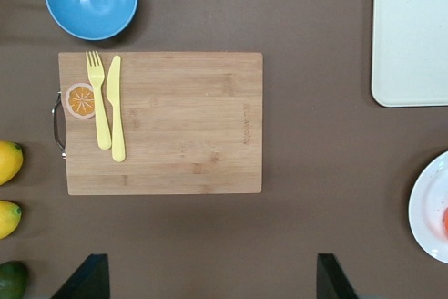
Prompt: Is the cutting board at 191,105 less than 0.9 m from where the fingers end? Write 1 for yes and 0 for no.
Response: 1

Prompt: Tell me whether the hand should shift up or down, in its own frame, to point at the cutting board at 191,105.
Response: up

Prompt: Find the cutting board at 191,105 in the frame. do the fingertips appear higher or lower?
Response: lower

